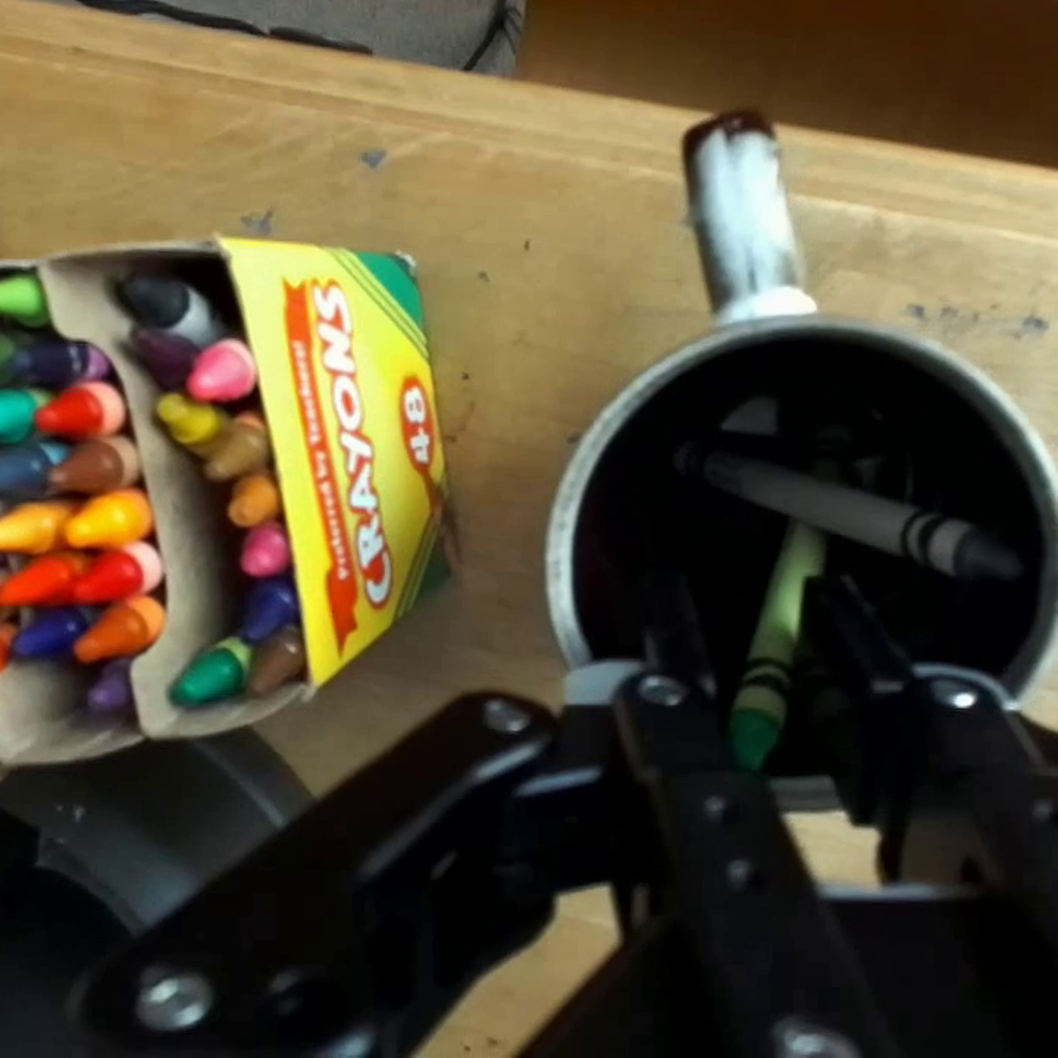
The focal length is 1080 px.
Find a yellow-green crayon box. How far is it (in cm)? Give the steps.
Pixel: (357, 443)
Edges: (314, 245), (391, 625)
Apparent size = √((391 - 314)² + (625 - 245)²) = 388 px
Real size ≈ 7.3 cm
Distance = focal length · real size / apparent size = 1080 · 7.3 / 388 = 20.3 cm
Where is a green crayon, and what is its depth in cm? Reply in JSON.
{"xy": [779, 625], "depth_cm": 17.2}
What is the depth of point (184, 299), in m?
0.167
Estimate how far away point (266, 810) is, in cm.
26.4
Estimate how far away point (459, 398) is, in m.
0.250
